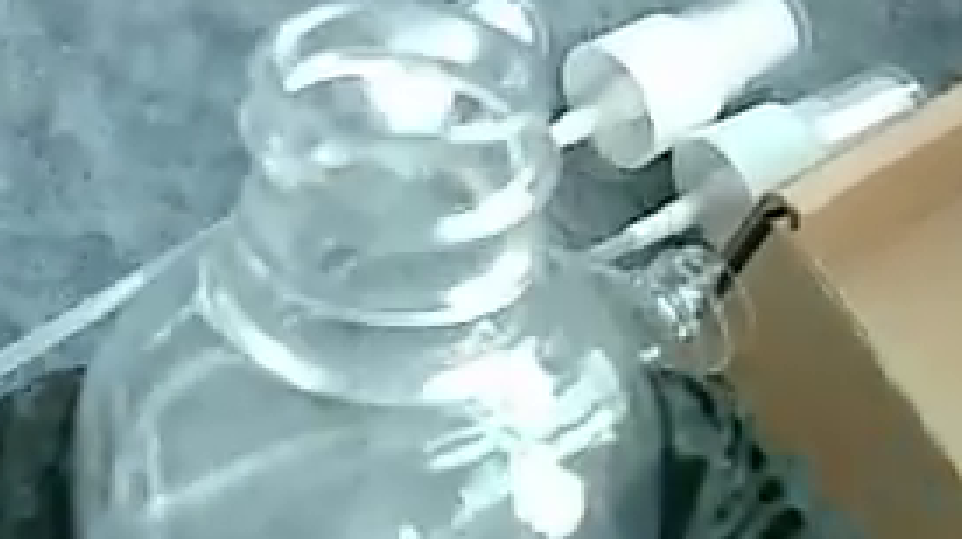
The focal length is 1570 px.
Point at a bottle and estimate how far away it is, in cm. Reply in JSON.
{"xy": [372, 442], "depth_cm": 11.3}
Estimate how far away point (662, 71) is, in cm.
25.7
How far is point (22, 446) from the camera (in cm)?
11.4
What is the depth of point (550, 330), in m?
0.115
